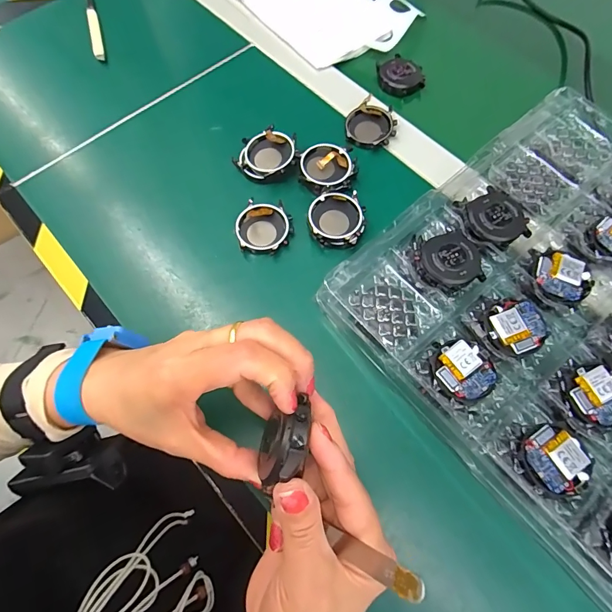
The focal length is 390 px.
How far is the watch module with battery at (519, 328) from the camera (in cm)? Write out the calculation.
Opposite edges: (486, 328), (547, 328)
Real span ≈ 4.5 cm
Span in the image = 547 − 486 = 61 px
Depth = focal length × real span / span in the image = 390 × 4.5 / 61 = 28.8 cm
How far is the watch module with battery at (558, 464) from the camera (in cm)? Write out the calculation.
Opposite edges: (513, 460), (593, 460)
Real span ≈ 5.1 cm
Span in the image = 593 − 513 = 80 px
Depth = focal length × real span / span in the image = 390 × 5.1 / 80 = 24.9 cm
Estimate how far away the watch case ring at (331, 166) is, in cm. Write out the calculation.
Opposite edges: (299, 169), (357, 169)
Real span ≈ 5.2 cm
Span in the image = 357 − 299 = 58 px
Depth = focal length × real span / span in the image = 390 × 5.2 / 58 = 35.0 cm
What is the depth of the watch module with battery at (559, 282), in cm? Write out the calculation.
Opposite edges: (534, 281), (594, 281)
Real span ≈ 4.5 cm
Span in the image = 594 − 534 = 60 px
Depth = focal length × real span / span in the image = 390 × 4.5 / 60 = 29.2 cm
